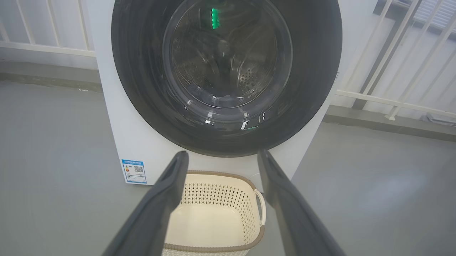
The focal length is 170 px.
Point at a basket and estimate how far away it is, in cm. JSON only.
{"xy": [221, 191], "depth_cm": 55.4}
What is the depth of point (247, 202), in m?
0.526
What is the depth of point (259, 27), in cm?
35.8
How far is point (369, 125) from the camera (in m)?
1.348
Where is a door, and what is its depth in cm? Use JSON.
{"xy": [142, 89], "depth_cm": 37.7}
